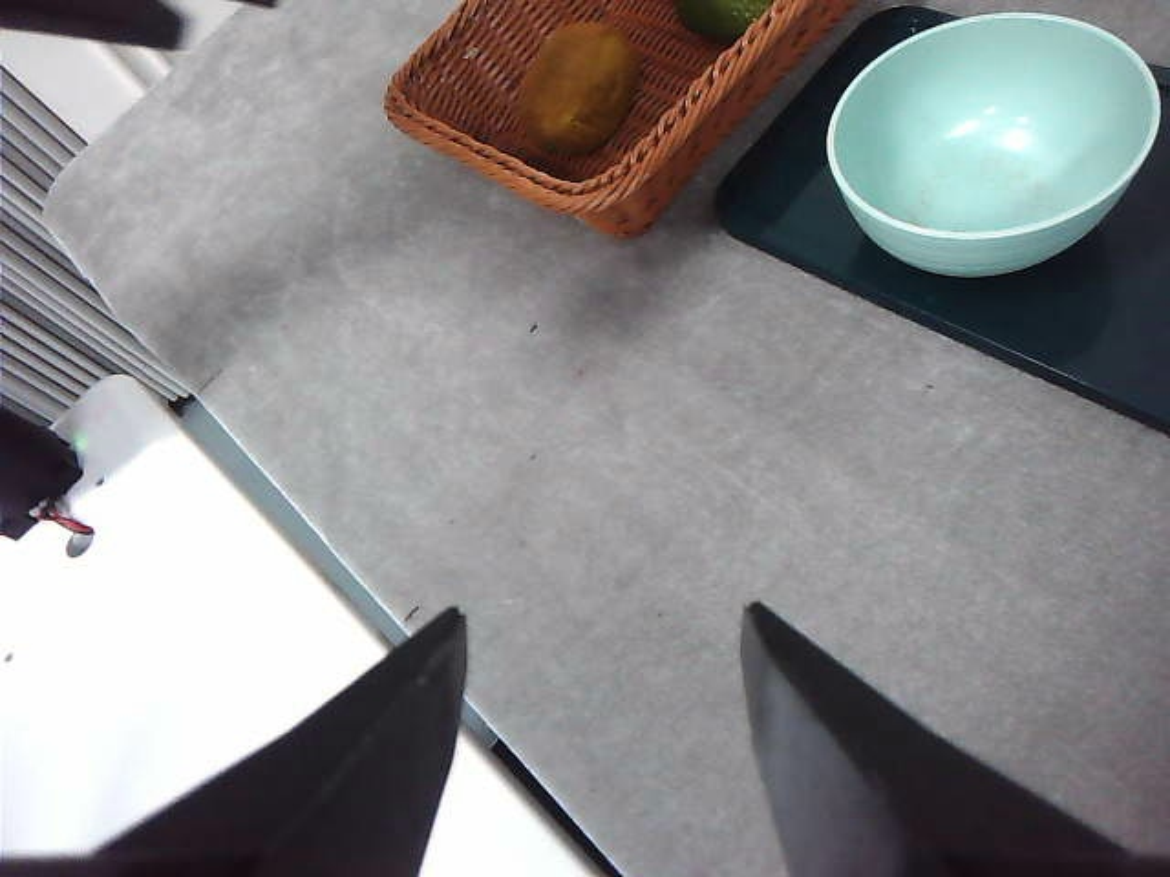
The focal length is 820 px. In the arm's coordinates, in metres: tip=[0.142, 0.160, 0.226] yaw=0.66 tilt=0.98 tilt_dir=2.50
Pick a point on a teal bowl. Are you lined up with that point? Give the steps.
Teal bowl: pixel (997, 132)
Spot straight below the gripper: (814, 818)
Error right in the picture ≈ 0.120 m
Error up in the picture ≈ 0.282 m
Picture right, in the arm's axes = (cos(yaw), sin(yaw)) = (cos(0.66), sin(0.66)) = (0.790, 0.613)
Picture up, in the arm's axes = (-sin(yaw), cos(yaw)) = (-0.613, 0.790)
Move = error right × picture right + error up × picture up = 0.120 × (0.790, 0.613) + 0.282 × (-0.613, 0.790) = (-0.078, 0.296) m
Target = tip + move = (0.142, 0.160) + (-0.078, 0.296) = (0.064, 0.456) m
Distance to move = √((-0.078)² + 0.296²) = 0.306 m
Lined up (within 0.02 m)? 0.306 ≥ 0.02, so no
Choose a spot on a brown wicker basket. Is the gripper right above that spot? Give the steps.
Brown wicker basket: pixel (452, 95)
Spot straight below the gripper: (814, 818)
Error right in the picture ≈ -0.155 m
Error up in the picture ≈ 0.390 m
Picture right, in the arm's axes = (cos(yaw), sin(yaw)) = (cos(0.66), sin(0.66)) = (0.790, 0.613)
Picture up, in the arm's axes = (-sin(yaw), cos(yaw)) = (-0.613, 0.790)
Move = error right × picture right + error up × picture up = -0.155 × (0.790, 0.613) + 0.390 × (-0.613, 0.790) = (-0.362, 0.213) m
Target = tip + move = (0.142, 0.160) + (-0.362, 0.213) = (-0.220, 0.373) m
Distance to move = √((-0.362)² + 0.213²) = 0.420 m
Lined up (within 0.02 m)? 0.420 ≥ 0.02, so no
